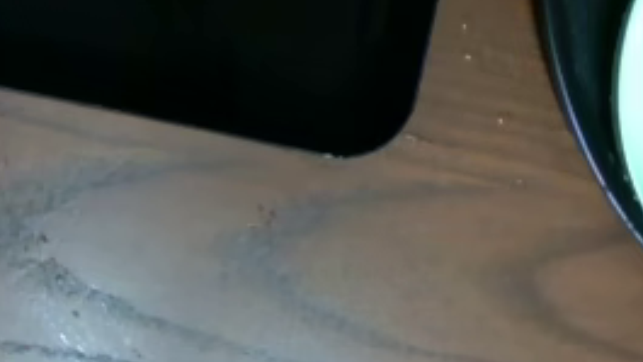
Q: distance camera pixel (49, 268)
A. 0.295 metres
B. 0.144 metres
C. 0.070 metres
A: A.
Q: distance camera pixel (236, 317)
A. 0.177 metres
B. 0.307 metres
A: B.
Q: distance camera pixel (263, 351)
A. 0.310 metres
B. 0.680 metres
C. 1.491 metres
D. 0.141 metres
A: A.
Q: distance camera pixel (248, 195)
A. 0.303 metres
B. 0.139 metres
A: A.
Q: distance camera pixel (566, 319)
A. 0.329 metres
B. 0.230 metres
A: A.
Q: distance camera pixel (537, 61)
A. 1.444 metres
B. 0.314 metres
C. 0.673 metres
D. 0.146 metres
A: B.
